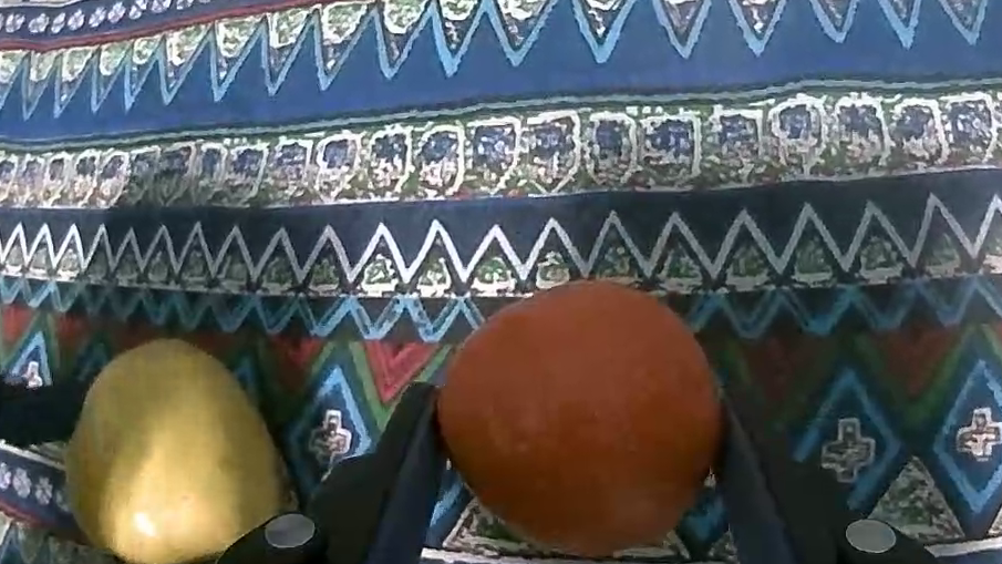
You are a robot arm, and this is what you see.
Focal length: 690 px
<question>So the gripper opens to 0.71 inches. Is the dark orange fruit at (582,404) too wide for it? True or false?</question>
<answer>true</answer>
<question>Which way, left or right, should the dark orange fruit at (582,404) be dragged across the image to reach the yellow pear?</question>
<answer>left</answer>
